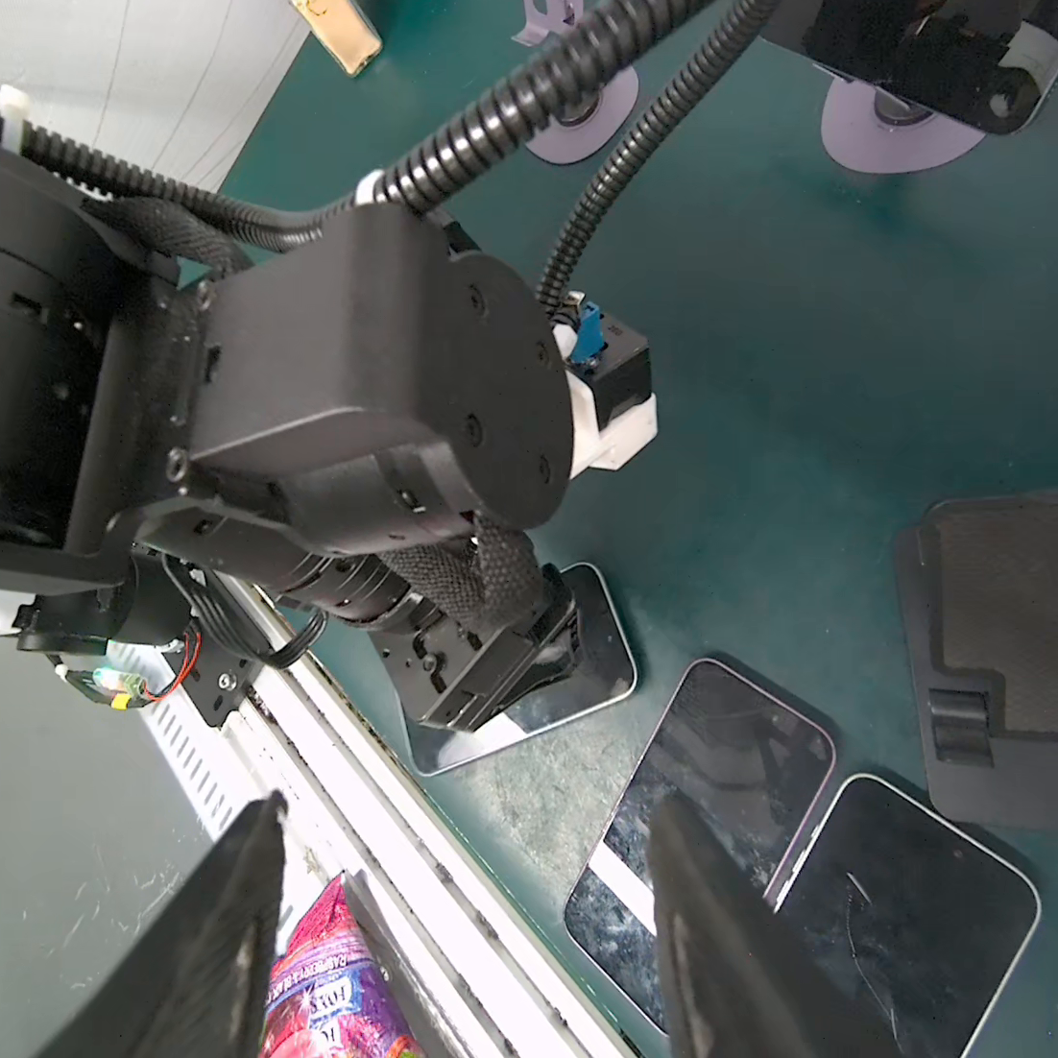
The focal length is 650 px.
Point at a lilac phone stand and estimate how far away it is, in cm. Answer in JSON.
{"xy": [882, 135], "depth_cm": 35.8}
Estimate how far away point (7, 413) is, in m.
0.122
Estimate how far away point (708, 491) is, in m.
0.353
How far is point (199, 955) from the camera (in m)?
0.065
